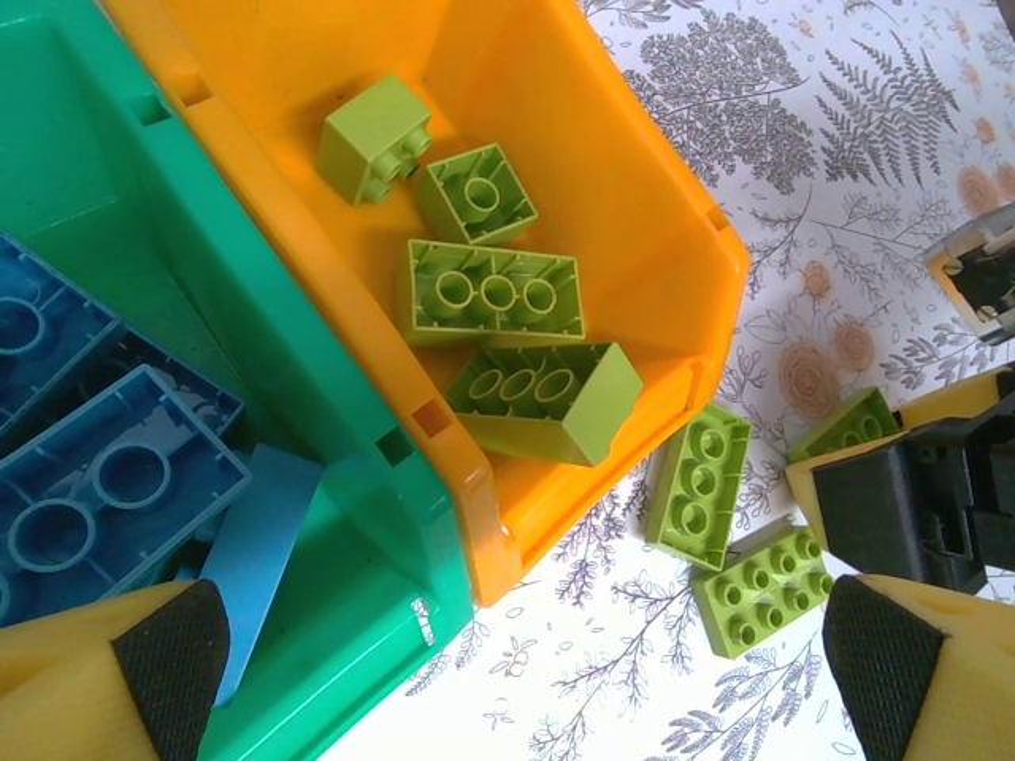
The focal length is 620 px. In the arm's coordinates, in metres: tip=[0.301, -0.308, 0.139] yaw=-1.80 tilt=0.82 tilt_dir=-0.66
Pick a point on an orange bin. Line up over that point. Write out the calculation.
Orange bin: pixel (635, 206)
Where the gripper would land: (405, 585)
Gap right in the image ≈ 0.067 m
Gap up in the image ≈ 0.116 m
Image right, in the arm's axes = (cos(yaw), sin(yaw)) = (cos(-1.80), sin(-1.80)) = (-0.227, -0.974)
Image up, in the arm's axes = (-sin(yaw), cos(yaw)) = (0.974, -0.227)
Move = gap right * image right + gap up * image up = 0.067 * (-0.227, -0.974) + 0.116 * (0.974, -0.227) = (0.098, -0.092) m
Goal = tip + move = (0.301, -0.308) + (0.098, -0.092) = (0.399, -0.400) m
Distance to move = sqrt(0.098^2 + (-0.092)^2) = 0.134 m
Lined up to begin with (within 0.02 m)? 0.134 >= 0.02, so no
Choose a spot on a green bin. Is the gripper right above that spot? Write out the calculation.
Green bin: pixel (94, 175)
Where the gripper would land: (405, 585)
Gap right in the image ≈ -0.092 m
Gap up in the image ≈ 0.116 m
Image right, in the arm's axes = (cos(yaw), sin(yaw)) = (cos(-1.80), sin(-1.80)) = (-0.227, -0.974)
Image up, in the arm's axes = (-sin(yaw), cos(yaw)) = (0.974, -0.227)
Move = gap right * image right + gap up * image up = -0.092 * (-0.227, -0.974) + 0.116 * (0.974, -0.227) = (0.134, 0.063) m
Goal = tip + move = (0.301, -0.308) + (0.134, 0.063) = (0.435, -0.245) m
Distance to move = sqrt(0.134^2 + 0.063^2) = 0.148 m
Lined up (within 0.02 m)? 0.148 >= 0.02, so no
